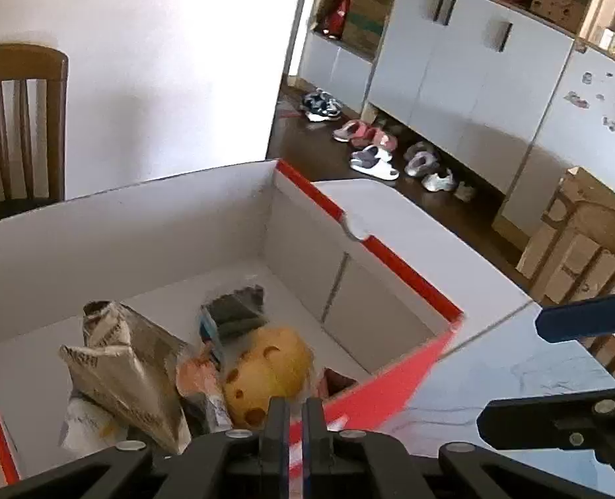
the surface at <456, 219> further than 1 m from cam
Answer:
Yep.
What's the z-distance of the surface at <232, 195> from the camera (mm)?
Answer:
409 mm.
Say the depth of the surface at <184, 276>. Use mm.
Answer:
Somewhere near 429 mm.
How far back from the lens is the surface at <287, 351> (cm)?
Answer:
That's 33.3 cm.
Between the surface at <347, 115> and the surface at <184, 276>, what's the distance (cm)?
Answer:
Close to 252.3 cm.
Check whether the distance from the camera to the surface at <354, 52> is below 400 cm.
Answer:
Yep.
